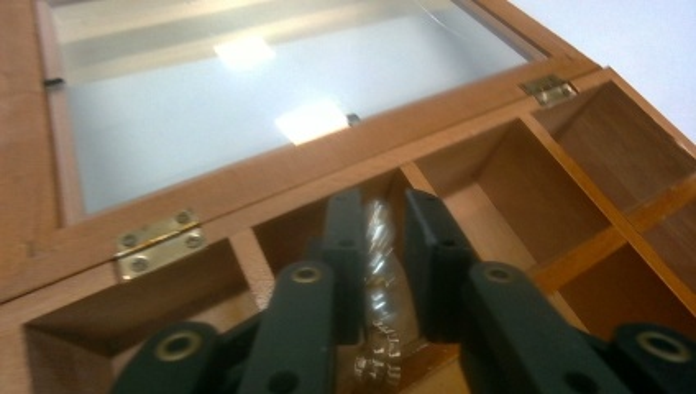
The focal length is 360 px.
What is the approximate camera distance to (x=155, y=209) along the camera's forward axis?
0.115 m

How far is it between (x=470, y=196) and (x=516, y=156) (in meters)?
0.034

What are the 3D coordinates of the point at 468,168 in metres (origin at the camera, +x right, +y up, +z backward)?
(0.060, 0.014, -0.176)

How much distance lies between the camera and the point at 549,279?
0.394 feet

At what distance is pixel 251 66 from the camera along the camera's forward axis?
0.209 m

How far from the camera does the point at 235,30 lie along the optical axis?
219 mm

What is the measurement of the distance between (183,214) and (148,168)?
0.075 meters

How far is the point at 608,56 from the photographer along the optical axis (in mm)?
259

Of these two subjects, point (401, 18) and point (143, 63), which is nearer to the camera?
point (143, 63)

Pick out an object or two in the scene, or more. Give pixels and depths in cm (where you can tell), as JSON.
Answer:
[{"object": "hinge", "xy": [156, 242], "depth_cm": 10.9}, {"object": "clear crinkled packet", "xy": [378, 278]}]

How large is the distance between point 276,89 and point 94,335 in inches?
5.70

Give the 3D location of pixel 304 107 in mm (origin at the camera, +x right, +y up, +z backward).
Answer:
(-25, 51, -201)

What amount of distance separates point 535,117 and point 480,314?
13.3cm

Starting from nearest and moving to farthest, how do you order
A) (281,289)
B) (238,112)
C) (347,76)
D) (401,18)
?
(281,289)
(238,112)
(347,76)
(401,18)

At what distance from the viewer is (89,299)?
10.1 cm

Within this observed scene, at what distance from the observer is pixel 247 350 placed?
0.208 feet

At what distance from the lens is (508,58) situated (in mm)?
197

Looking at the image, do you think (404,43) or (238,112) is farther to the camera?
(404,43)
